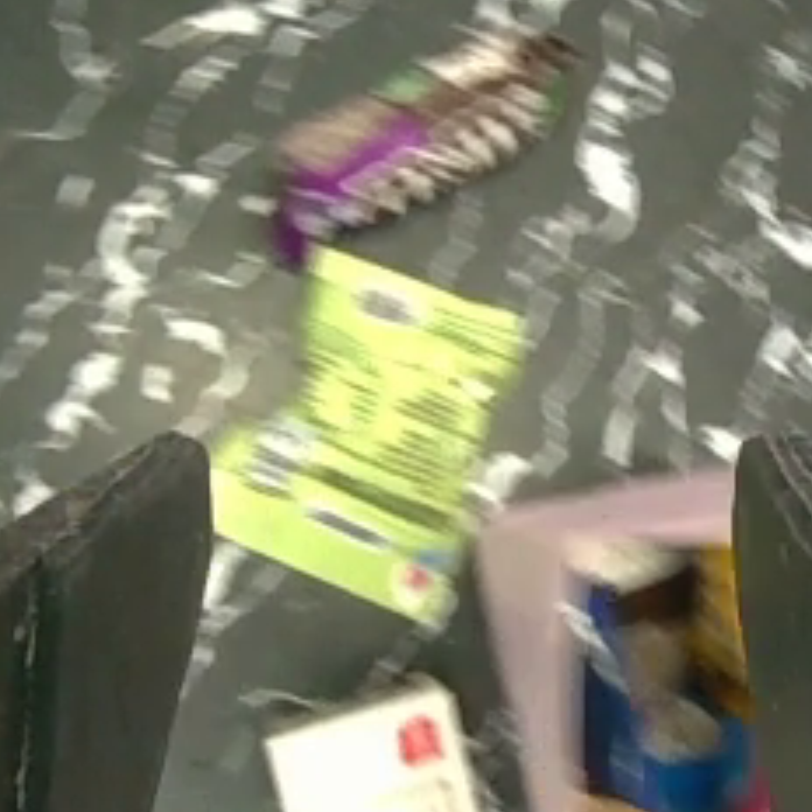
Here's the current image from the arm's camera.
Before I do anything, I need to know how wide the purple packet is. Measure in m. 0.039 m wide.
